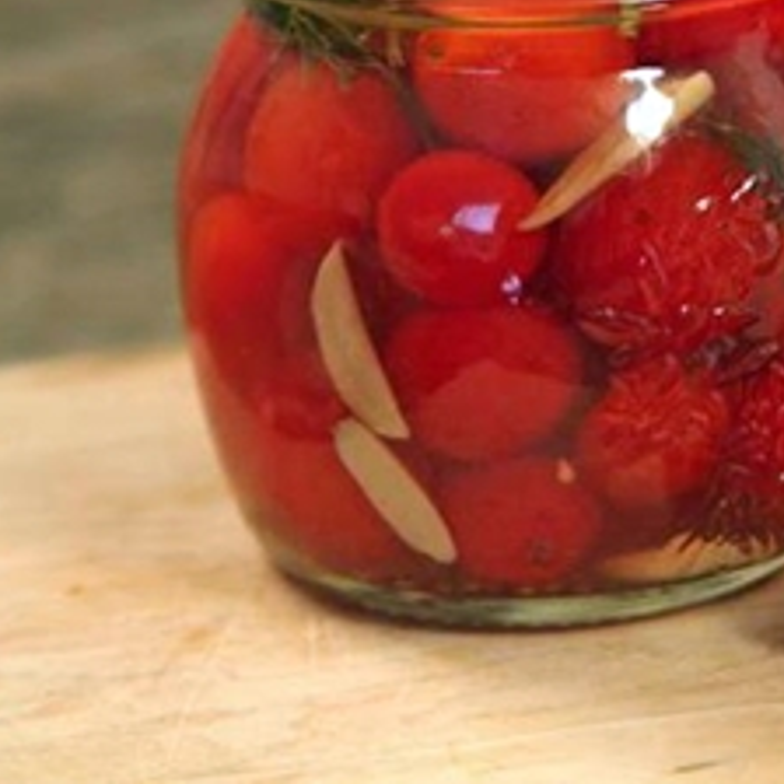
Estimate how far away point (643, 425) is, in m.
0.51
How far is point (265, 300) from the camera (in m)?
0.52
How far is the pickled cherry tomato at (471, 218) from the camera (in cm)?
49.8
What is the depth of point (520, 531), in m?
0.51
